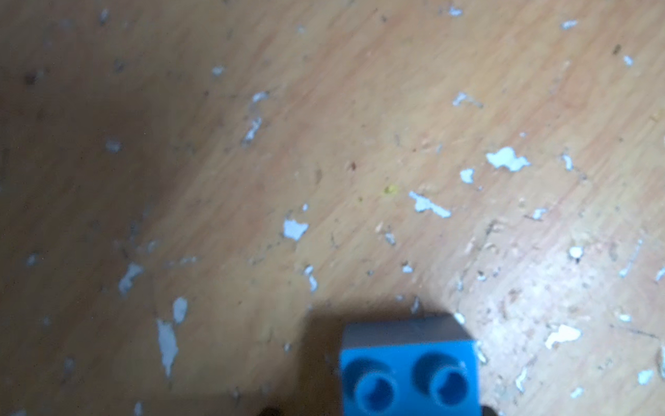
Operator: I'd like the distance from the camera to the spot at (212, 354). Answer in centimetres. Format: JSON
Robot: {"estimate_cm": 9.5}
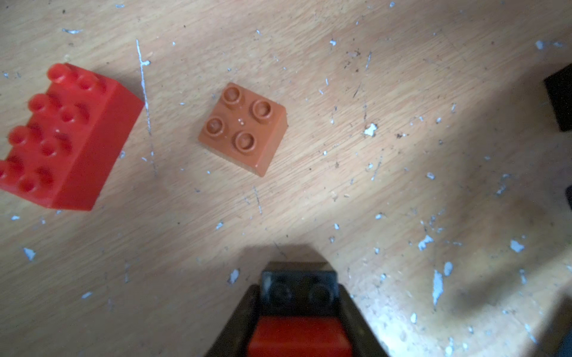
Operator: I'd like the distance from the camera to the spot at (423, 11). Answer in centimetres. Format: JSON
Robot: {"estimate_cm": 12.4}
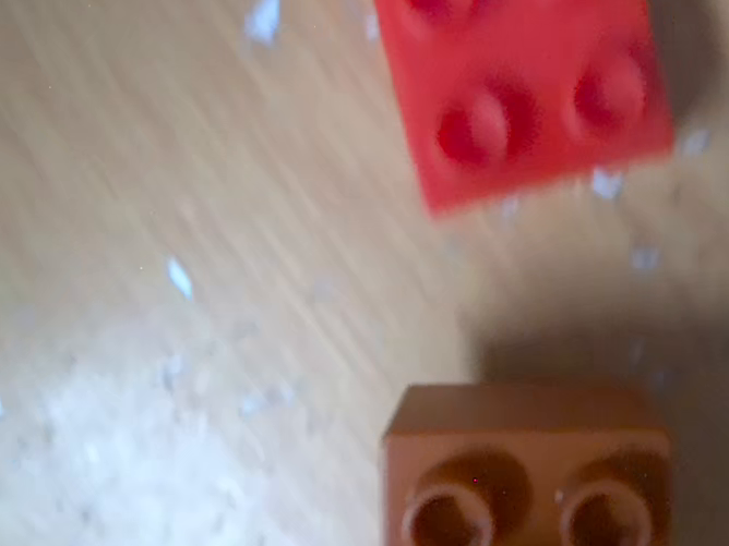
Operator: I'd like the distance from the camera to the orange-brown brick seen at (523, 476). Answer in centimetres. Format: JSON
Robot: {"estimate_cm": 8.2}
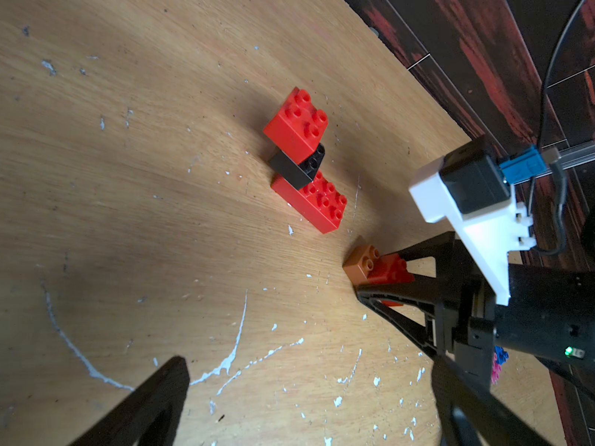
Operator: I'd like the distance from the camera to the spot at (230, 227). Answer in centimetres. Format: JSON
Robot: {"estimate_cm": 17.9}
